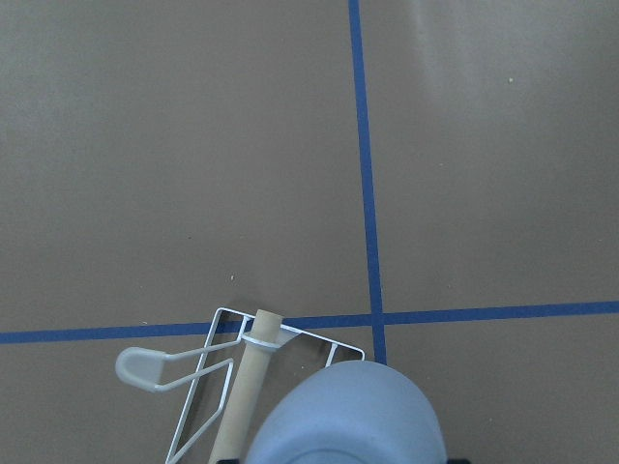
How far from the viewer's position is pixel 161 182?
16.70 inches

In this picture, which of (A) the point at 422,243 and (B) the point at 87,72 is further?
(B) the point at 87,72

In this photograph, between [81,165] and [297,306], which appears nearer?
[297,306]

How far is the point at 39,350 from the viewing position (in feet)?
1.322

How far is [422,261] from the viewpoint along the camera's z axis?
0.396m

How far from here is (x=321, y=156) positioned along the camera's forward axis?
419 mm

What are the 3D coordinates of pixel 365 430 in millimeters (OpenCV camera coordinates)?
(18, 64, 147)

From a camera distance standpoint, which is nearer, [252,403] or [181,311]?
[252,403]

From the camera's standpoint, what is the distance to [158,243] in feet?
1.358

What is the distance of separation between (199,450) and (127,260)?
0.587 ft

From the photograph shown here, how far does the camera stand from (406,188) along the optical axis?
0.408m

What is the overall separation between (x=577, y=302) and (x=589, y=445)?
0.115 meters

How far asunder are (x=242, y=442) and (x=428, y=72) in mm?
360

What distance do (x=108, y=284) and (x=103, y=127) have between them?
15.4cm

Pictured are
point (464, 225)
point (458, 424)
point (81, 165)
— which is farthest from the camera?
point (81, 165)

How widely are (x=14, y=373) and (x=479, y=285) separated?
420 millimetres

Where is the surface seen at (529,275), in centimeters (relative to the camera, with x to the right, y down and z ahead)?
(19.0, 3.6, 38.8)

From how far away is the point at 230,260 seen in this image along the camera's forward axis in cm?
40.7

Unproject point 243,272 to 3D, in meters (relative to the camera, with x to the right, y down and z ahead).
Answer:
(-0.060, 0.034, 0.404)

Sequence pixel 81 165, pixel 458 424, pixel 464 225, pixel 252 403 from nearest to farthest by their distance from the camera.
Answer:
pixel 252 403 → pixel 458 424 → pixel 464 225 → pixel 81 165

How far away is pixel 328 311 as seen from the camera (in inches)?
15.49

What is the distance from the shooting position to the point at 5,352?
1.327 feet
